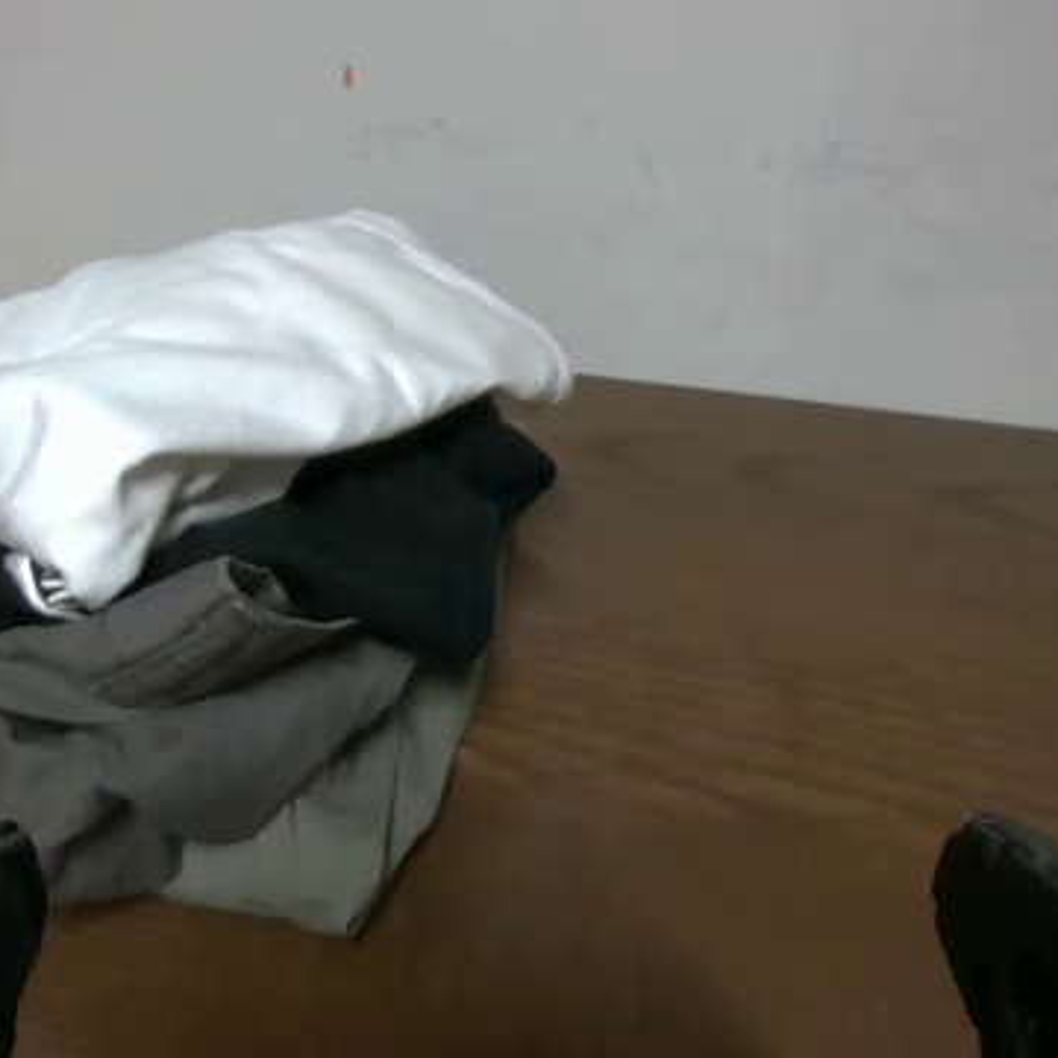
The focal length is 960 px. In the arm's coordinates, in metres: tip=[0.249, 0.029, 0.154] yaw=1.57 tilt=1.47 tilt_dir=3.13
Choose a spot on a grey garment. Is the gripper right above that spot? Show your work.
Grey garment: pixel (124, 730)
Where the gripper would land: below the picture
Gap right in the picture ~ -0.087 m
Gap up in the picture ~ 0.117 m
Picture right, in the arm's axes = (cos(yaw), sin(yaw)) = (cos(1.57), sin(1.57)) = (0.001, 1.000)
Picture up, in the arm's axes = (-sin(yaw), cos(yaw)) = (-1.000, 0.001)
Move = gap right * picture right + gap up * picture up = -0.087 * (0.001, 1.000) + 0.117 * (-1.000, 0.001) = (-0.117, -0.087) m
Goal = tip + move = (0.249, 0.029) + (-0.117, -0.087) = (0.132, -0.058) m
Distance to move = sqrt((-0.117)**2 + (-0.087)**2) = 0.146 m
Lined up (within 0.02 m)? 0.146 >= 0.02, so no
